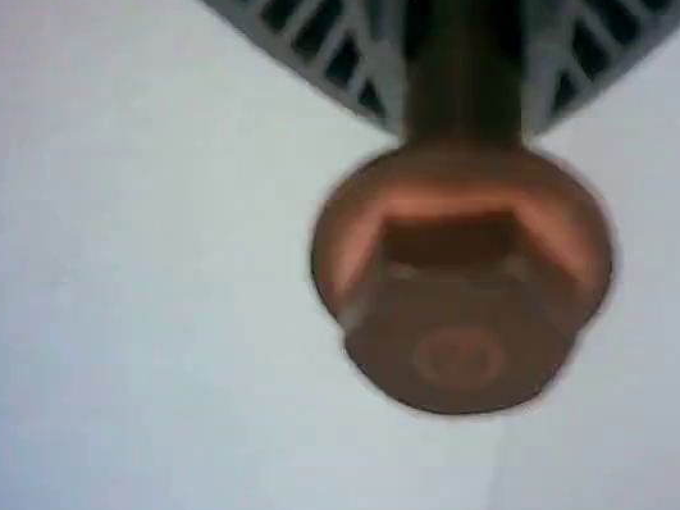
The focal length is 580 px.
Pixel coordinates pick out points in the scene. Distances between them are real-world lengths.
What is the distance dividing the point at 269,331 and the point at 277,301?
15 mm

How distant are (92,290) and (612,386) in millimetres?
264

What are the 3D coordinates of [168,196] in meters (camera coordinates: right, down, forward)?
(-0.094, -0.032, 0.313)

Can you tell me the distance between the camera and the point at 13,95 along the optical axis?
32.5 cm

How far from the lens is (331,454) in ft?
0.935

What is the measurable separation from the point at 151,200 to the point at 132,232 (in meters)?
0.020

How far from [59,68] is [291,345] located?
0.688ft

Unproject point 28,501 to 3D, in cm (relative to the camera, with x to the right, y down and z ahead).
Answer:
(-15.5, 12.3, 28.6)

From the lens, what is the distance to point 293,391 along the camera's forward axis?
0.291 meters

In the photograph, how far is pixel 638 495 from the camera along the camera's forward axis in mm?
278

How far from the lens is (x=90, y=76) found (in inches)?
12.86

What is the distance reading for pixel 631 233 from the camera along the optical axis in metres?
0.302

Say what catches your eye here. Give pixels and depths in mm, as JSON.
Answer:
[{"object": "white paper sheet", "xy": [72, 318], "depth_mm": 301}]

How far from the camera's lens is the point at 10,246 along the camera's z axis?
31.0 cm

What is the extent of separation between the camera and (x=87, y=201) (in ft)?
1.028
